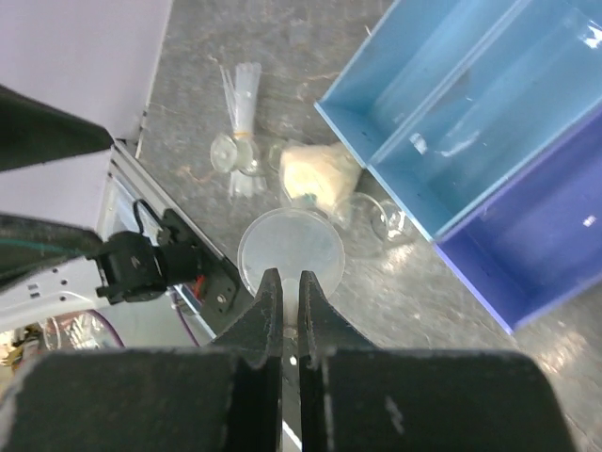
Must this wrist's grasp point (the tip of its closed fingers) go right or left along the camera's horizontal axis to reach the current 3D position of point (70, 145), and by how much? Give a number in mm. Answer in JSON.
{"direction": "left", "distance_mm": 120}

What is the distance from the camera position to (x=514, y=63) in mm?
283

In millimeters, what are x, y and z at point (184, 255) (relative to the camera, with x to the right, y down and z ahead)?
(-163, 41, 525)

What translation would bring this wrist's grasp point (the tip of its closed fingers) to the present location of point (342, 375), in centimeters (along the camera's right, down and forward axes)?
(0.6, -0.7, -11.6)

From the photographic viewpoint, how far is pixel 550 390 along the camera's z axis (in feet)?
0.11

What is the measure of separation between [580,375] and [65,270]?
508 millimetres

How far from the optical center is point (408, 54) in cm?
32.2

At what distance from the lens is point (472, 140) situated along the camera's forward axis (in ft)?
1.01

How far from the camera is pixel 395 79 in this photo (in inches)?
13.50

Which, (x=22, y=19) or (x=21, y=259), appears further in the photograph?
(x=22, y=19)

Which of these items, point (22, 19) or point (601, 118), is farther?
point (22, 19)

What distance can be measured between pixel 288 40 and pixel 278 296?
387 millimetres

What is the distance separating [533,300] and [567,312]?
0.04 meters

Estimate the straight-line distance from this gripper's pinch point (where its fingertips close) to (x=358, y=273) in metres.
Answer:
0.25

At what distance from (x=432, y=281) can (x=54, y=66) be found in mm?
620

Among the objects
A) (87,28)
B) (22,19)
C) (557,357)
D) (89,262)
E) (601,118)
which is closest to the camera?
(601,118)

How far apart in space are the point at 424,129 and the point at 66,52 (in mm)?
564

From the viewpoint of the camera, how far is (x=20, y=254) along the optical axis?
0.15 meters

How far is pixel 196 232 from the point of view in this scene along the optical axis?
56.2 cm

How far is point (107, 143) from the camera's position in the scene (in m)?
0.20

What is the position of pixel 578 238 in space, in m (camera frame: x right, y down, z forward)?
(0.205, 0.009, 0.268)

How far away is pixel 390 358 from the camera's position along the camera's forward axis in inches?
1.34

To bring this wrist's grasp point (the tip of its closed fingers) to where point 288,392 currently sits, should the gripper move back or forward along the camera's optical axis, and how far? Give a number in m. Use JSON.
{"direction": "back", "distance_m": 0.075}

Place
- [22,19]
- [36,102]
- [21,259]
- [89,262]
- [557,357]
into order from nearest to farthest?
[21,259] < [36,102] < [557,357] < [89,262] < [22,19]

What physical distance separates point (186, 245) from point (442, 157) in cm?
37.7

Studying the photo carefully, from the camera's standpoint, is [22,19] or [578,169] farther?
[22,19]

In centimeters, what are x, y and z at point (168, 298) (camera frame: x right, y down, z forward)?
(-22.6, 12.4, 63.7)
